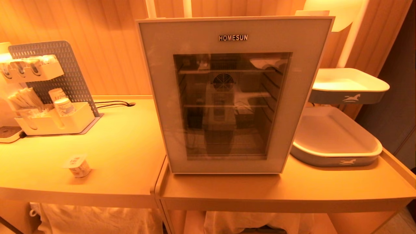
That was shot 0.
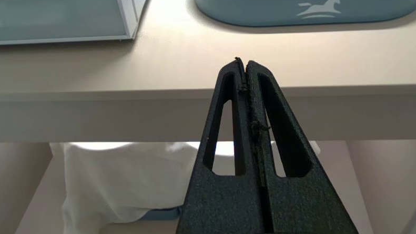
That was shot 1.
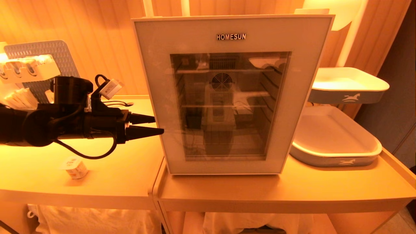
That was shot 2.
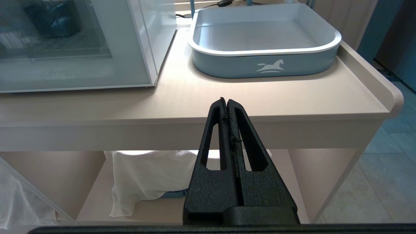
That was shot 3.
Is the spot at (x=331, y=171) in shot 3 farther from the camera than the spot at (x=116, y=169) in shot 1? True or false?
false
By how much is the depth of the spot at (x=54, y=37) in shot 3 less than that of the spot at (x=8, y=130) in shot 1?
82 millimetres
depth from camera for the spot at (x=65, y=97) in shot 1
398 millimetres
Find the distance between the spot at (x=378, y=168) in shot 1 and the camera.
717 millimetres
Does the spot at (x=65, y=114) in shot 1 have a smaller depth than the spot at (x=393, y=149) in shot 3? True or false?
true
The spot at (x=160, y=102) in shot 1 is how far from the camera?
397 millimetres
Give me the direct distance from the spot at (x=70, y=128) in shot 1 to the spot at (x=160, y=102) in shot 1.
135 millimetres
